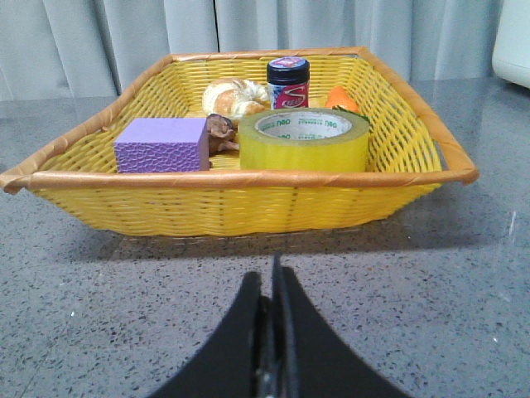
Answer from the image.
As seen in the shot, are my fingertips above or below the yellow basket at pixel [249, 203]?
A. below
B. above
A
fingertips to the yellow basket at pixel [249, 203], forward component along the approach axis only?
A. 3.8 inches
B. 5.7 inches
B
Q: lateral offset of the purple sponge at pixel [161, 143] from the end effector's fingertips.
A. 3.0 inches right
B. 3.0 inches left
B
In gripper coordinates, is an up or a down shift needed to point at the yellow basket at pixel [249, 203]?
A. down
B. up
A
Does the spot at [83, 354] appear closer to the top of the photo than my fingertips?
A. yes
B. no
B
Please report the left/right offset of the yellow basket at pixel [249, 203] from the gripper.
0.5 inches left
